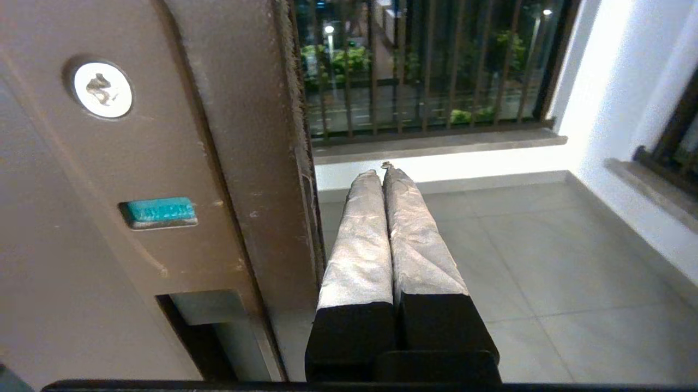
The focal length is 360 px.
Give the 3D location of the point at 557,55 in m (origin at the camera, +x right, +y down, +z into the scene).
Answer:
(1.073, -0.750, 1.829)

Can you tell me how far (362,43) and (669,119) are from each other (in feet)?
4.629

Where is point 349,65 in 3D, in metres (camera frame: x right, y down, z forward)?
(-0.003, -0.681, 1.791)

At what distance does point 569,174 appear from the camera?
6.506ft

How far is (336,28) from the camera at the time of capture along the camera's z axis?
1.679 m

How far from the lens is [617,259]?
1489 mm

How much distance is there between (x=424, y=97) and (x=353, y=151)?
19.14 inches

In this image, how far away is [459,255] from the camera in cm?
153.0

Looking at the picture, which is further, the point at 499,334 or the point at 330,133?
the point at 330,133

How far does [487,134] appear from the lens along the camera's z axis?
79.17 inches

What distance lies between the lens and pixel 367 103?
6.321 ft

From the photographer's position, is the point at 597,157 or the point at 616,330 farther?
the point at 597,157

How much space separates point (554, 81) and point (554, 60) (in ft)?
0.364

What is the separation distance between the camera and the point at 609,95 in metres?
1.706

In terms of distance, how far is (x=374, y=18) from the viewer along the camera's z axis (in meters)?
1.674

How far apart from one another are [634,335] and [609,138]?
3.202 feet
